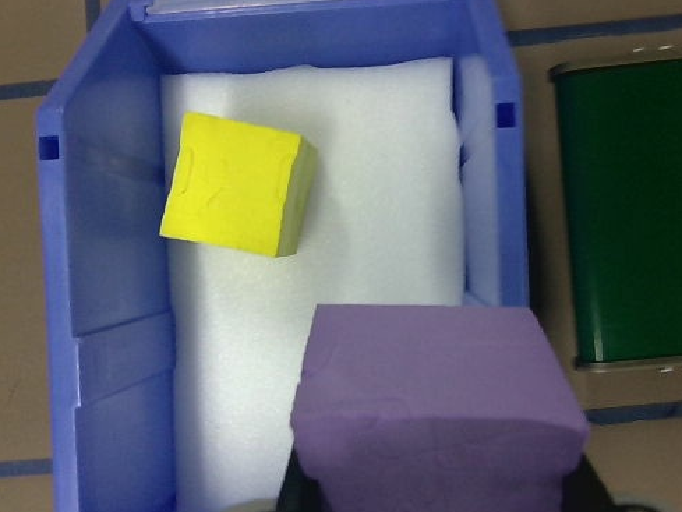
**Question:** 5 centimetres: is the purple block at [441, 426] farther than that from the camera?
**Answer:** yes

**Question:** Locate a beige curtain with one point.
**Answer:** No beige curtain in view, so I can't say.

